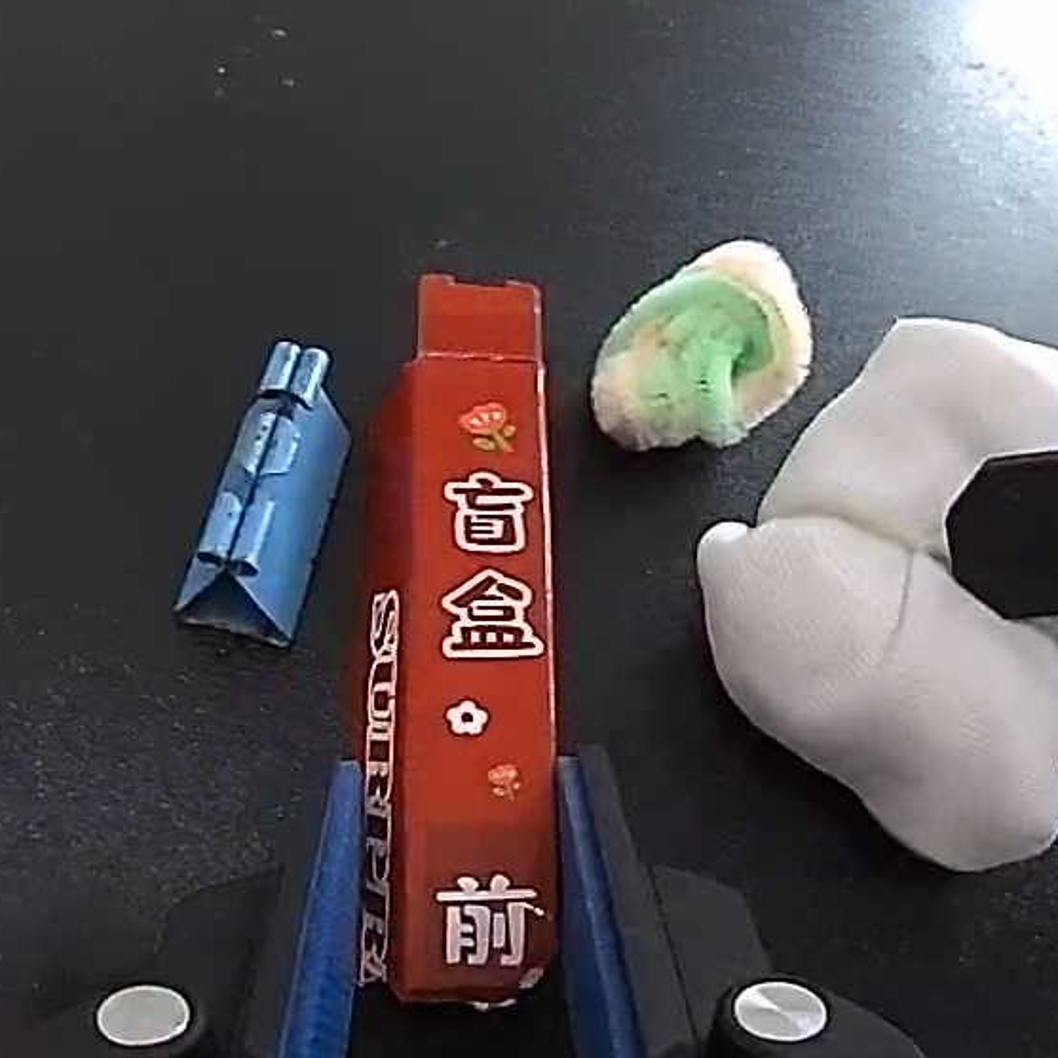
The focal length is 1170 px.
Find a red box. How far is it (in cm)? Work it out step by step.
Position in the image: (458, 658)
Endpoints: (363, 639), (553, 639)
Size in pixels = 553 - 363 = 190 px
True size: about 2.2 cm
Depth = focal length * true size / size in pixels = 1170 * 2.2 / 190 = 13.5 cm
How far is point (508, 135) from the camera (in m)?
0.201
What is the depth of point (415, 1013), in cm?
12.1
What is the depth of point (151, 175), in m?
0.184
